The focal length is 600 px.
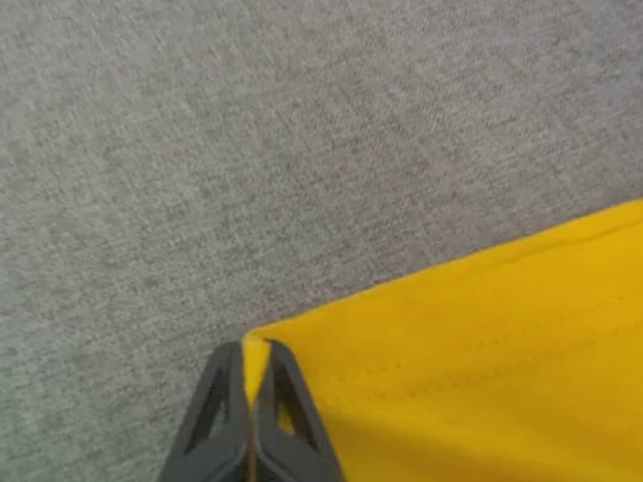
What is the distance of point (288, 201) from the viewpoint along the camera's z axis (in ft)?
0.404

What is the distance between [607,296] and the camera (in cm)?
12.3

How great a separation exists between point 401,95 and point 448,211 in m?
0.030

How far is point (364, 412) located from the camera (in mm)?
107

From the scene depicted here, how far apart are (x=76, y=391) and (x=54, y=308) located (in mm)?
17

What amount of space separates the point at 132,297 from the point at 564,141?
9.8 centimetres

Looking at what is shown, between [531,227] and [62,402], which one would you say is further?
[531,227]

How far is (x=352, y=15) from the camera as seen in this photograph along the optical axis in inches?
5.75

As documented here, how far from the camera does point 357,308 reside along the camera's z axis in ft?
0.374

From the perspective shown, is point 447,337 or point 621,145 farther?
point 621,145

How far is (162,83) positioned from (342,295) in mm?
62

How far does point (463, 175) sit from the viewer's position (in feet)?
0.428

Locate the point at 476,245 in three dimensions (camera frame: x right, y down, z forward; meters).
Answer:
(0.031, 0.001, 0.124)

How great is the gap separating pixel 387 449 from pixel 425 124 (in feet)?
0.229

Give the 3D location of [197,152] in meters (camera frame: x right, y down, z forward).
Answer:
(-0.026, -0.019, 0.126)

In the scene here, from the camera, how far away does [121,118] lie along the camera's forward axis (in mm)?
127

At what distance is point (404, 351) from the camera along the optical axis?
0.112 meters

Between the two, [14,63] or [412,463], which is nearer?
[412,463]

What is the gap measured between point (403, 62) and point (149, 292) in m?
0.078

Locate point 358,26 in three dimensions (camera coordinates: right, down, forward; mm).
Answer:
(8, -50, 144)

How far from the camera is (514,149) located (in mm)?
135
